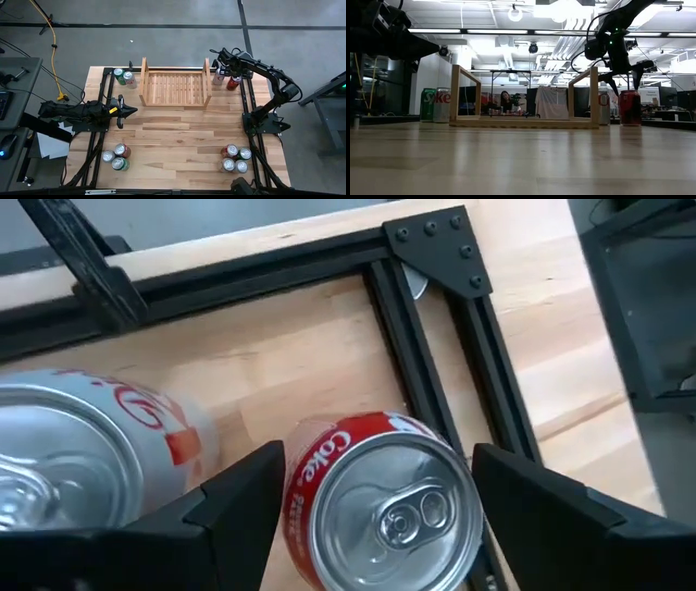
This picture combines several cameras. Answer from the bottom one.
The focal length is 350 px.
- the silver can at <75, 470> L/R: Left
- the red can at <387, 510> position wrt fingertips: Left: 0.1cm / down: 1.1cm / back: 1.2cm
- the silver can at <75, 470> range from camera: 8.3cm
